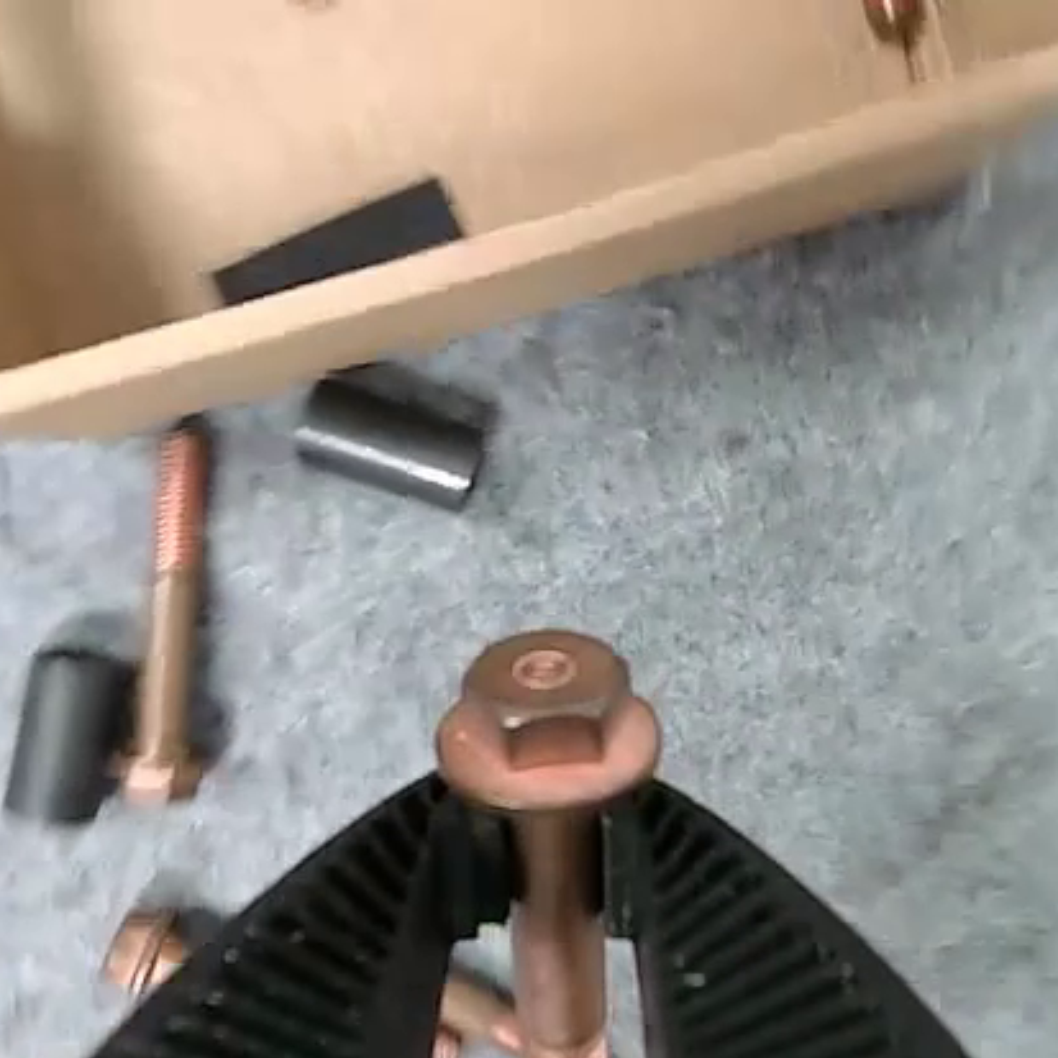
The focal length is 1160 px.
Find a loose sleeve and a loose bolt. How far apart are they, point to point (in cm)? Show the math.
Loose sleeve: pixel (393, 434), depth ≈ 22.5 cm
Loose bolt: pixel (172, 616), depth ≈ 23.3 cm
Difference in the image plane ≈ 5.7 cm
Depth difference = 23.3 - 22.5 = 0.8 cm
Straight-line distance = √(difference in the image plane² + depth difference²) = √(5.7² + 0.8²) = 5.8 cm
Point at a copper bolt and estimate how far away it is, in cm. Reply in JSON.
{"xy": [544, 728], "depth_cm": 11.4}
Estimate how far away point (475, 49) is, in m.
0.235
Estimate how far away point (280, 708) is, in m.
0.247
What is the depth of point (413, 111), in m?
0.236
